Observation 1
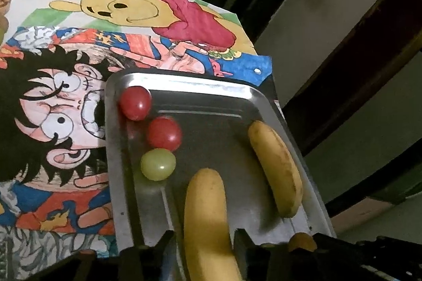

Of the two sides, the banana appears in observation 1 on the right.
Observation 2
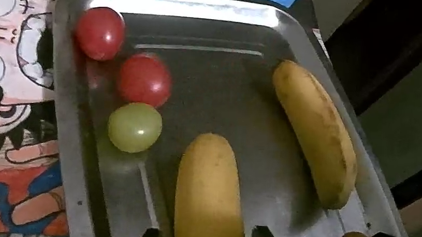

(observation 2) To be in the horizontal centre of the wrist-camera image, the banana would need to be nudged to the left.
